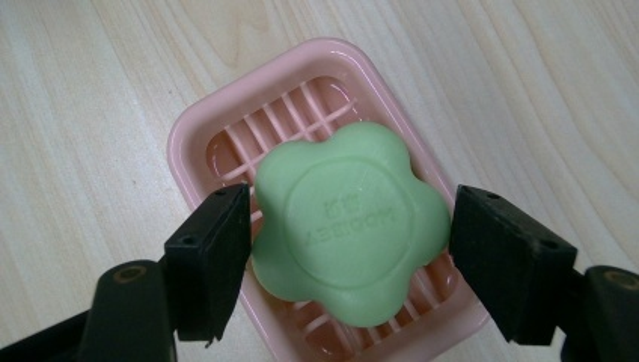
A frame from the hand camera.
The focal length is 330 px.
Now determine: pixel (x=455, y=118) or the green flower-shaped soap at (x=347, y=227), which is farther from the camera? pixel (x=455, y=118)
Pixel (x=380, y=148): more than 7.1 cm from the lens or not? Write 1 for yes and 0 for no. 1
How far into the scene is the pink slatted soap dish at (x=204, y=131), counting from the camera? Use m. roughly 0.117 m
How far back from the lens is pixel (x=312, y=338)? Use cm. roughly 12.4 cm
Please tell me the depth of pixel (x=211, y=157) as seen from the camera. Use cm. roughly 12.0 cm
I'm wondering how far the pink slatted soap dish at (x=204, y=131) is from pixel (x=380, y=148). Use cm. roughly 6.4 cm
